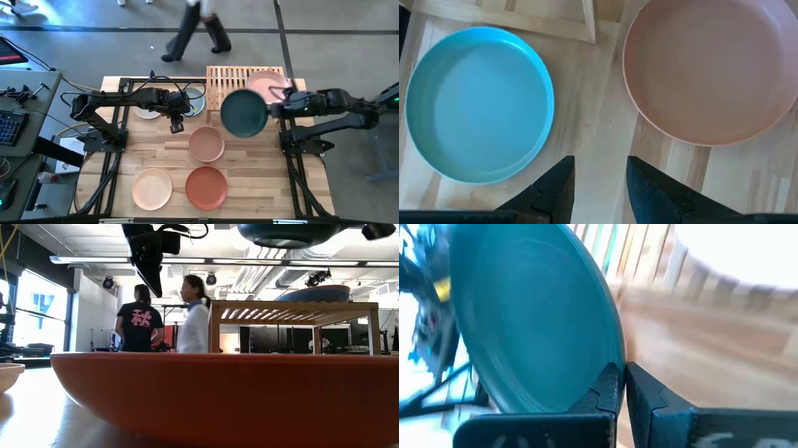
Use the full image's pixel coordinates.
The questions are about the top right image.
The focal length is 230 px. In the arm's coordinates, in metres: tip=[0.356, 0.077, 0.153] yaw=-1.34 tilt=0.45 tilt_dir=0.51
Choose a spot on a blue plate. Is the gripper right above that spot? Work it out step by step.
Blue plate: pixel (478, 113)
Spot straight below the gripper: (610, 153)
Offset right in the image ≈ -0.164 m
Offset up in the image ≈ 0.051 m
Image right, in the arm's axes = (cos(yaw), sin(yaw)) = (cos(-1.34), sin(-1.34)) = (0.229, -0.973)
Image up, in the arm's axes = (-sin(yaw), cos(yaw)) = (0.973, 0.229)
Move = offset right * image right + offset up * image up = -0.164 * (0.229, -0.973) + 0.051 * (0.973, 0.229) = (0.012, 0.171) m
Target = tip + move = (0.356, 0.077) + (0.012, 0.171) = (0.368, 0.248) m
Distance to move = sqrt(0.012^2 + 0.171^2) = 0.171 m
Lined up (within 0.02 m)? 0.171 >= 0.02, so no
